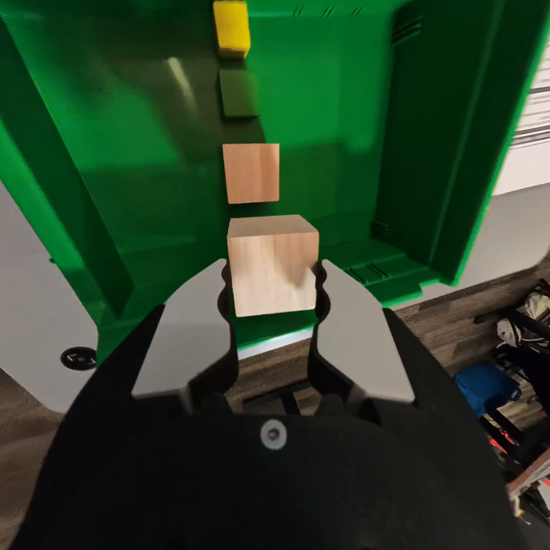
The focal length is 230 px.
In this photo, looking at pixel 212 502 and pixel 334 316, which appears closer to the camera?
pixel 212 502

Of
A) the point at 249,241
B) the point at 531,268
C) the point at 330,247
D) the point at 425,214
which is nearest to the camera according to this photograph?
the point at 249,241

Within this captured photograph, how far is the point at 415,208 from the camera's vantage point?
21.0cm

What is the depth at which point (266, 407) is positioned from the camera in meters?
1.577

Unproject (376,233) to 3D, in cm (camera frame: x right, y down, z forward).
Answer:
(11.6, -4.7, 26.3)

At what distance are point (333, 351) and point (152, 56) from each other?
0.211m

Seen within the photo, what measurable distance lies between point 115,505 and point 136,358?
0.037 m

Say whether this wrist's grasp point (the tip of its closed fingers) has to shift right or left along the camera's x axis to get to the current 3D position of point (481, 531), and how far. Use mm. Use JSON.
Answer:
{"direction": "right", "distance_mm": 36}

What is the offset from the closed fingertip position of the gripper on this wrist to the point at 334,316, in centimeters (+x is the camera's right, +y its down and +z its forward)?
(2.3, 2.3, -5.7)

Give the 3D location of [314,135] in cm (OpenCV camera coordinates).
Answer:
(3.5, -12.3, 20.3)

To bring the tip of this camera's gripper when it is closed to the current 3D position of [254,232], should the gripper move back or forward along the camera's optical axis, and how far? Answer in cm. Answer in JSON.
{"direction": "back", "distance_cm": 1.9}

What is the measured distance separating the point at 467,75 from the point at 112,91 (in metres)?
0.235

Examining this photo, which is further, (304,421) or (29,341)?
(29,341)

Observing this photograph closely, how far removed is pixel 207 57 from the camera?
6.30 inches

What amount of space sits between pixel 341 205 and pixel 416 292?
112mm

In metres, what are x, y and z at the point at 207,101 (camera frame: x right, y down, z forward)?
(-0.050, -0.129, 0.171)

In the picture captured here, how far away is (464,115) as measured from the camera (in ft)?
0.516

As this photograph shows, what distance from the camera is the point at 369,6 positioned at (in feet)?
0.543

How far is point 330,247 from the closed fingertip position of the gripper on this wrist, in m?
0.129

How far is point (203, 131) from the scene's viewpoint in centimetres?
17.9

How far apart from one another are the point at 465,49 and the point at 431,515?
235 millimetres

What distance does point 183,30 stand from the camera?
5.94 inches

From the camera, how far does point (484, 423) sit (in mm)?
2213

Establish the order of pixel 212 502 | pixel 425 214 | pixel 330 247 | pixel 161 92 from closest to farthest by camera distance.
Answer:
pixel 212 502 < pixel 161 92 < pixel 425 214 < pixel 330 247

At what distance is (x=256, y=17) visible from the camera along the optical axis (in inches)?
6.20

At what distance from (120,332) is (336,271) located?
0.551ft

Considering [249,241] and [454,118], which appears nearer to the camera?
[249,241]
